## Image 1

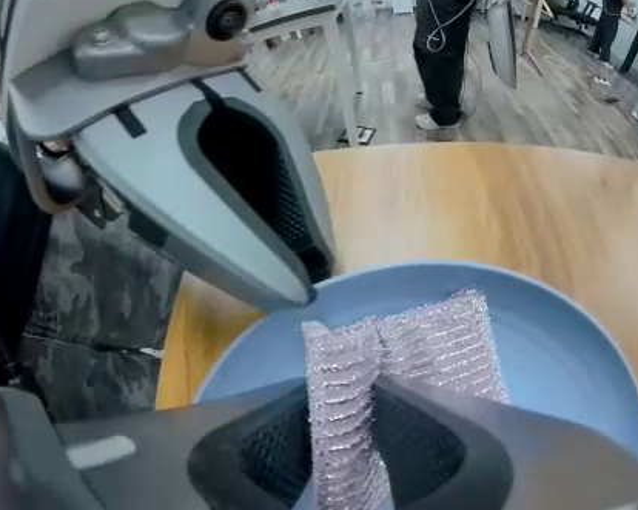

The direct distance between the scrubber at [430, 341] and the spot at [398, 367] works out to 0.021 m.
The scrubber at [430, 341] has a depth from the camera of 0.104 m.
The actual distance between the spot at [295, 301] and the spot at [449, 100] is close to 1.441 m.
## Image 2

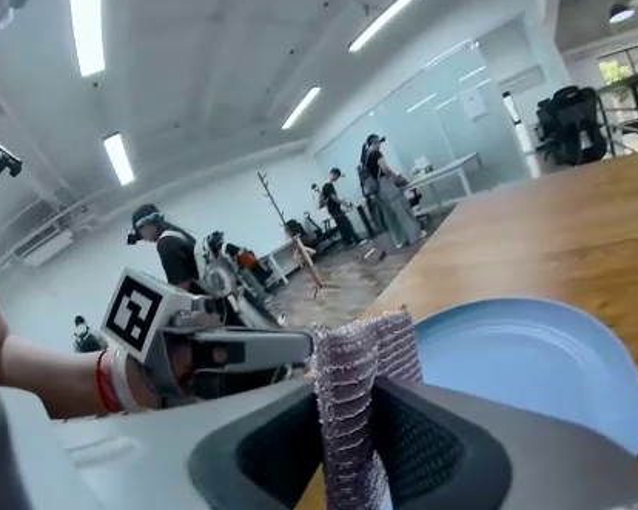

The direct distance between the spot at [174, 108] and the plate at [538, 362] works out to 4.462 m.
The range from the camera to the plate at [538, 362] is 0.138 m.
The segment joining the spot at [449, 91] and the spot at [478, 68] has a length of 0.553 m.
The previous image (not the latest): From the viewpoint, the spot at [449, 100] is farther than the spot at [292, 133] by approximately 0.896 m.
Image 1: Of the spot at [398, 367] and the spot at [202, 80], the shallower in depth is the spot at [202, 80].
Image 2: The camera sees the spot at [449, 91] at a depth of 2.733 m.
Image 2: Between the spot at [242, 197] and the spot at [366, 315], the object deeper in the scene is the spot at [242, 197].
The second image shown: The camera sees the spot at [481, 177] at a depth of 3.004 m.
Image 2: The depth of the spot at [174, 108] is 3.051 m.
